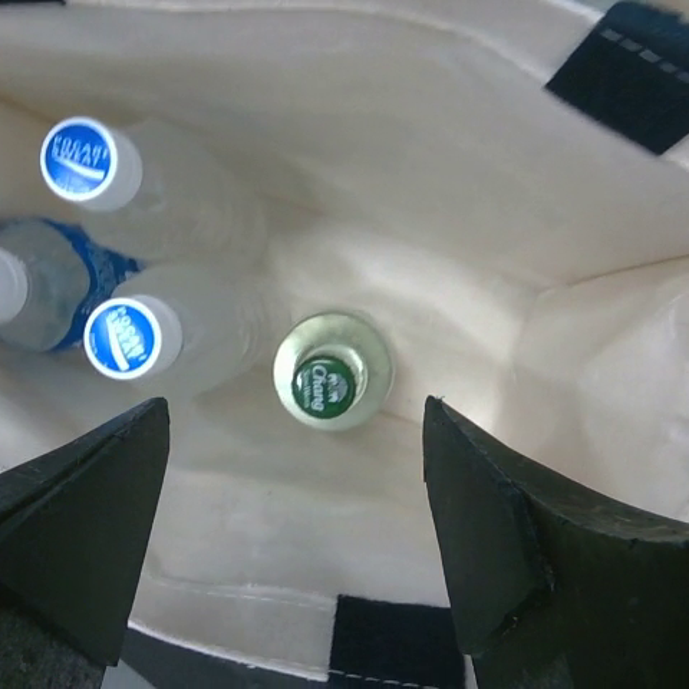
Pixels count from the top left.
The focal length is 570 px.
Between the green cap @ (322, 381) and the canvas bag @ (554, 273), which sits closer to the robot's fingertips? The green cap
As seen in the frame, should the green cap @ (322, 381) be carried up or down to reach the blue-capped bottle @ (160, 197)? Up
I'm trying to figure out the layout here. Is the green cap @ (322, 381) on the left or the right of the blue-capped bottle @ (160, 197) in the photo? Right
